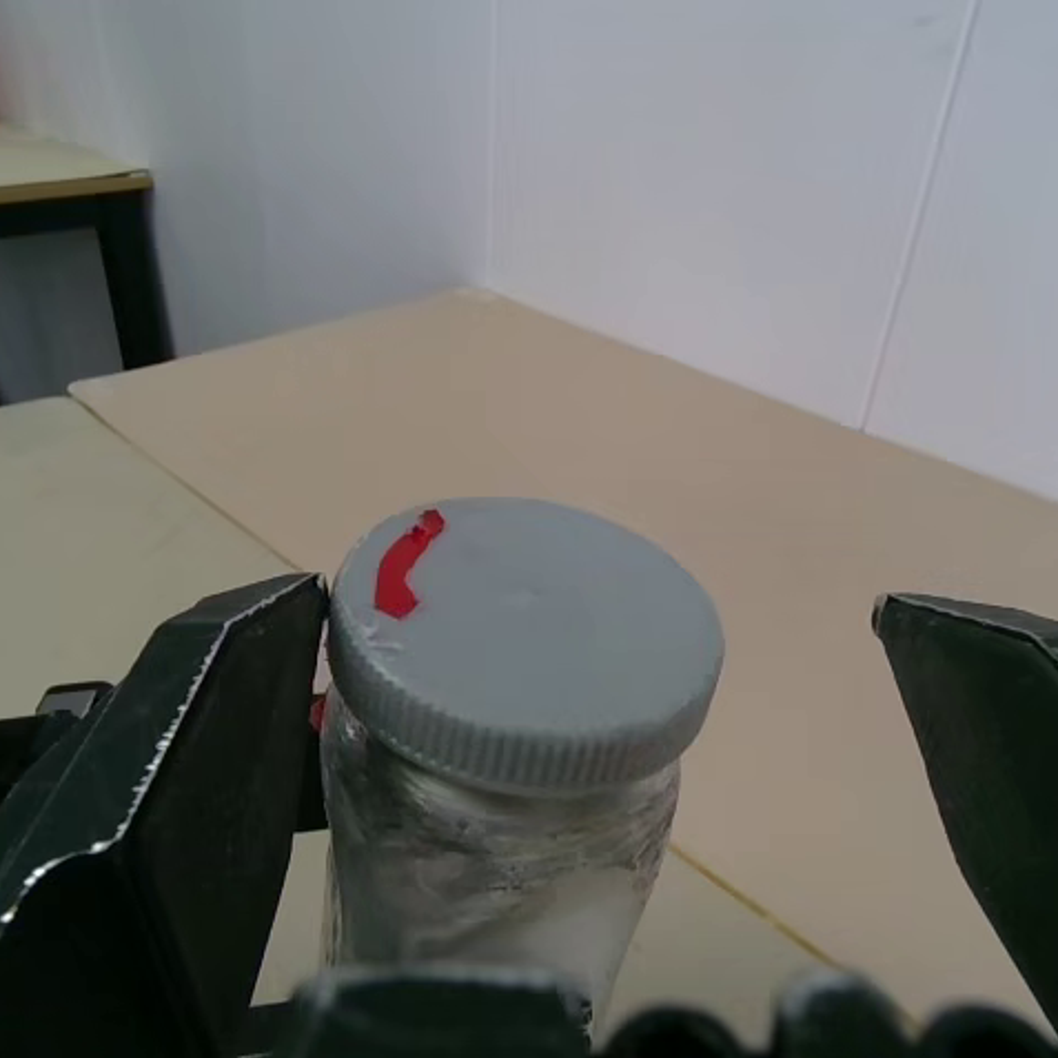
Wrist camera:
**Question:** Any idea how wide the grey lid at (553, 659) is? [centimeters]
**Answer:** ~3.8 cm

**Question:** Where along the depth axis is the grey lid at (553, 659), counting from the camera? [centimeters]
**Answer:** ~8.1 cm

